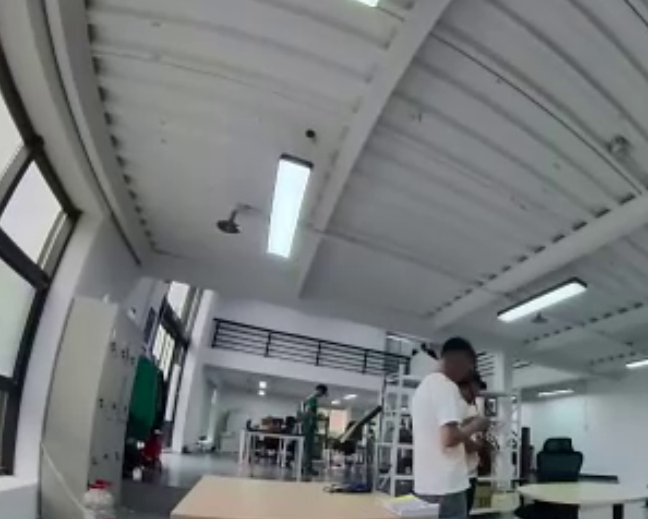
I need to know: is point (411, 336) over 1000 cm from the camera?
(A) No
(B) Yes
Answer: A
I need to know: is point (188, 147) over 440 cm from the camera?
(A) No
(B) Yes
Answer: A
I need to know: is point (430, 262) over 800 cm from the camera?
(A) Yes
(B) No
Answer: B
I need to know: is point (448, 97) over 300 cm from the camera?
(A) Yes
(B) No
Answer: B
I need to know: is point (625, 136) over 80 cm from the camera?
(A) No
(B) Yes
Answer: B
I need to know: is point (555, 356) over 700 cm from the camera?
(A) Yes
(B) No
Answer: B
